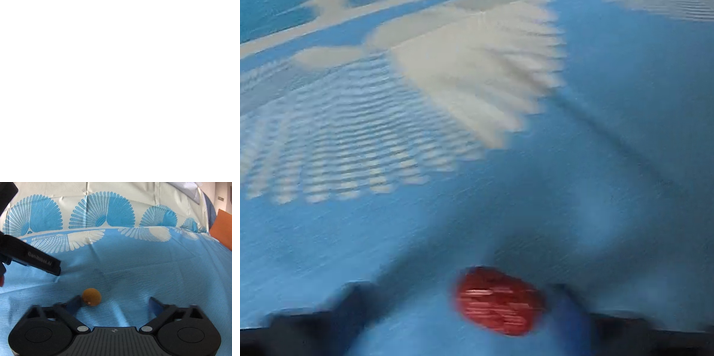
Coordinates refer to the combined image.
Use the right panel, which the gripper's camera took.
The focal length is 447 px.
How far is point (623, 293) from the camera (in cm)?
15.7
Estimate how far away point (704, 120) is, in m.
0.216
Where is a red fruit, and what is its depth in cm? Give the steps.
Position in the image: (498, 301)
Endpoints: (457, 285), (540, 320)
Apparent size = √((540 − 457)² + (320 − 285)²) = 90 px
Real size ≈ 3.1 cm
Distance = focal length × real size / apparent size = 447 × 3.1 / 90 = 15.4 cm
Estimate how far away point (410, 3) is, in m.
0.288
